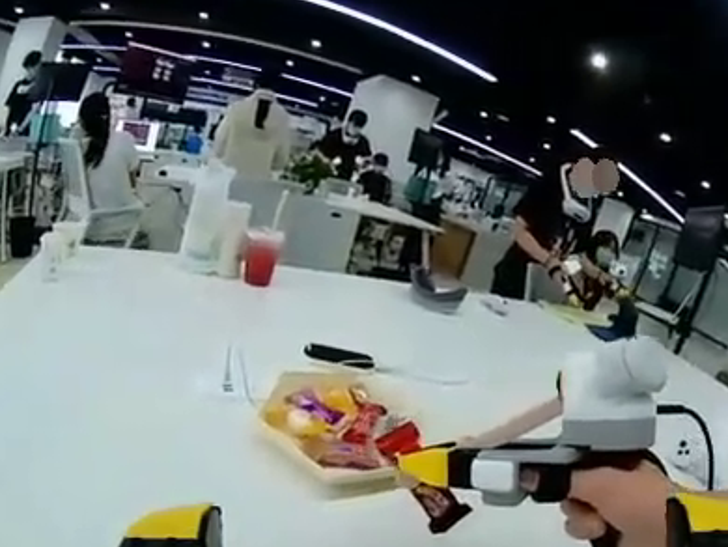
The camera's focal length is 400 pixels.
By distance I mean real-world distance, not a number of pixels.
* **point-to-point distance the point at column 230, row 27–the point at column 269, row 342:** 228.4 in
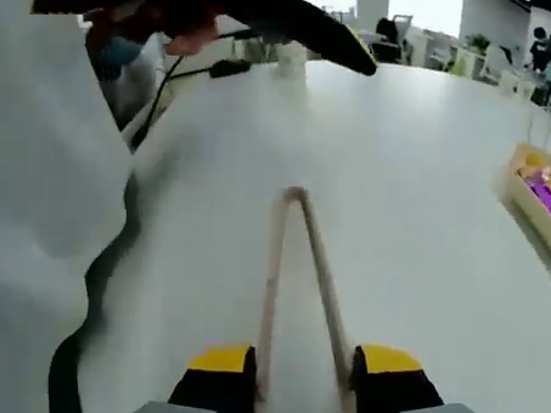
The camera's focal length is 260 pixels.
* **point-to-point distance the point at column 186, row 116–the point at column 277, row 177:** 9.2 in
